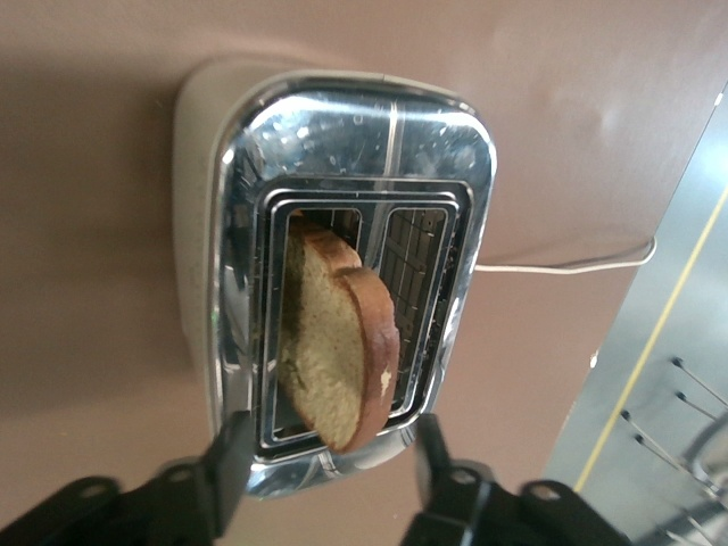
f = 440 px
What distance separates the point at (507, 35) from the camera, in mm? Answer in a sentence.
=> The estimated depth of the point at (507, 35) from the camera is 413 mm.
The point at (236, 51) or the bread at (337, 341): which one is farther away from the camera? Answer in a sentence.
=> Looking at the point at (236, 51) and the bread at (337, 341), the one further back is the point at (236, 51).
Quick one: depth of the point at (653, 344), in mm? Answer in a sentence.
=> Along the camera's viewing axis, the point at (653, 344) is 2738 mm out.
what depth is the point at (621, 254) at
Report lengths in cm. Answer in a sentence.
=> From the viewpoint of this photo, the point at (621, 254) is 66.0 cm away.
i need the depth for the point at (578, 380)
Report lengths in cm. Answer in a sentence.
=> In this image, the depth of the point at (578, 380) is roughly 77.3 cm.
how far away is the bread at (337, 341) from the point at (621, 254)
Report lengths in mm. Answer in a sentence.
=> Measured in 3D, the distance from the point at (621, 254) to the bread at (337, 341) is 606 mm.
